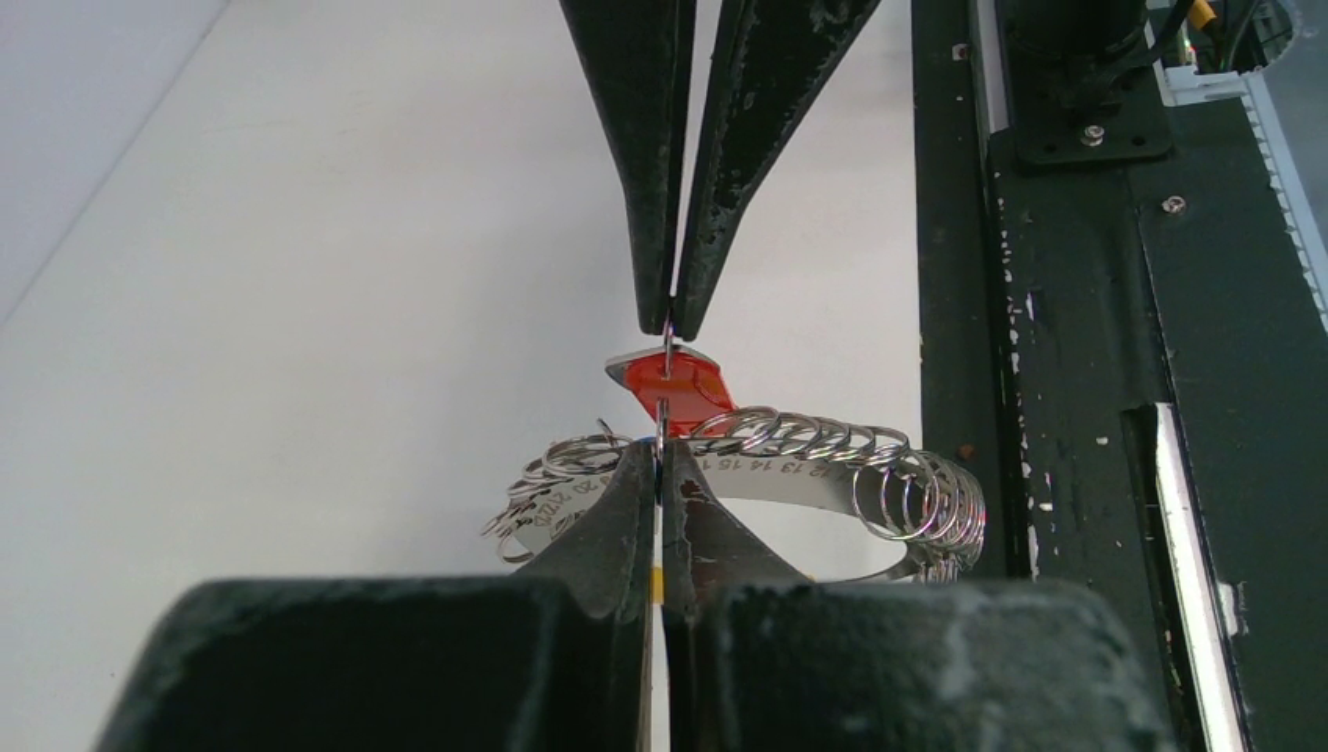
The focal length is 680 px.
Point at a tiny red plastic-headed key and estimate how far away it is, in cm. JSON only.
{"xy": [685, 387], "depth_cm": 15.7}
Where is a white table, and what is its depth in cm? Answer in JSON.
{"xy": [313, 314], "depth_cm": 45.2}
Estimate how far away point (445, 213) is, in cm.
46.6
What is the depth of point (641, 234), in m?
0.12
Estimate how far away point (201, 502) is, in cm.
39.7
